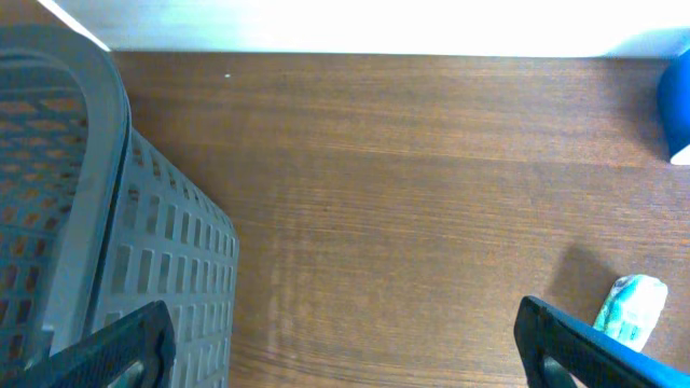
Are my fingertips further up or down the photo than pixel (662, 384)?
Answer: up
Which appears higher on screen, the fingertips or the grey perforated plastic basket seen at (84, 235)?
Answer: the grey perforated plastic basket seen at (84, 235)
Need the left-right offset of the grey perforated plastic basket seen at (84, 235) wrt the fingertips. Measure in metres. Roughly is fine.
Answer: left 0.12
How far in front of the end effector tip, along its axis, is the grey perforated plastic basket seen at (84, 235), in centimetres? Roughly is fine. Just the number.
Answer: 6
